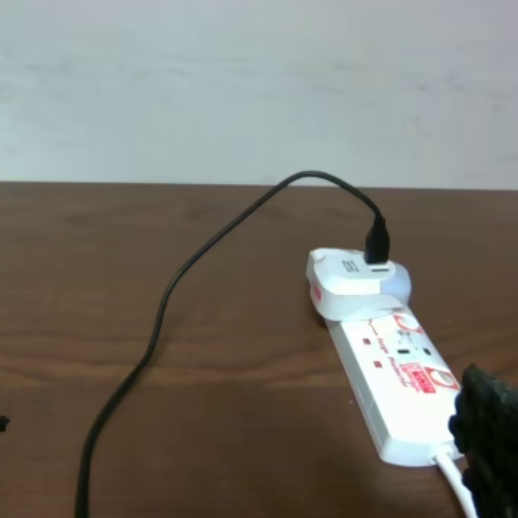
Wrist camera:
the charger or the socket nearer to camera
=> The socket
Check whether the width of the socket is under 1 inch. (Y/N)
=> N
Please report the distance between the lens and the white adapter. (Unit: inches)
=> 13.4 inches
